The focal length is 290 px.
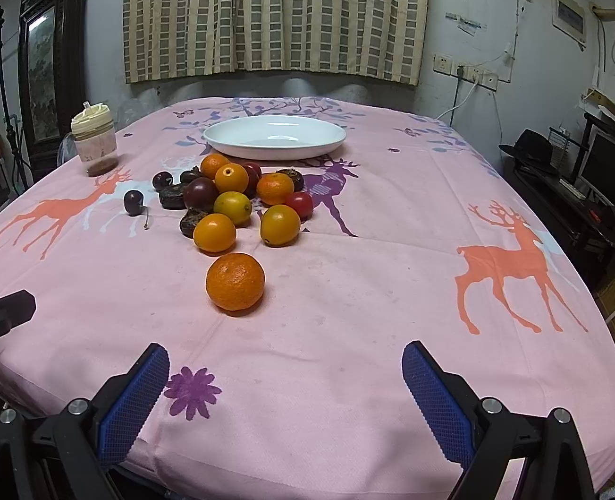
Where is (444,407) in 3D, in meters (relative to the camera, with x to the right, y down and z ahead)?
(0.043, 0.048, 0.073)

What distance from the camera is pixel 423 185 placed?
1.337 ft

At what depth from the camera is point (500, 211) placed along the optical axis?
35.8cm

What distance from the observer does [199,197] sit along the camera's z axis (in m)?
0.30

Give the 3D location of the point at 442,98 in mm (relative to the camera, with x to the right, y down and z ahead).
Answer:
(641, -712, 1130)

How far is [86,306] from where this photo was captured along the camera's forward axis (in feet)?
0.62

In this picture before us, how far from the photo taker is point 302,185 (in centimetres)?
37.0

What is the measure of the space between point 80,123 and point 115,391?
49.6 centimetres

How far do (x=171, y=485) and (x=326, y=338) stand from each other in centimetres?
13.8

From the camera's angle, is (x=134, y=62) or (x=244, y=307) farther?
(x=134, y=62)

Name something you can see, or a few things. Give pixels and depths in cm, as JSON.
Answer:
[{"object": "empty white plate", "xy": [276, 137], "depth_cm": 54.5}, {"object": "plastic jar", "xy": [94, 140], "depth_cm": 37.3}]

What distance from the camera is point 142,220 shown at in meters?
0.30

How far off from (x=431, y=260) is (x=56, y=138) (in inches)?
77.24

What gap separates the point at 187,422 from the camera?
122 millimetres

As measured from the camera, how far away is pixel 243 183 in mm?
304

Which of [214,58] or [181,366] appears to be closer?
[181,366]

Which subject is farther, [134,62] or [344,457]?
[134,62]

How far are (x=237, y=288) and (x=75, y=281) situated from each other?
175 mm
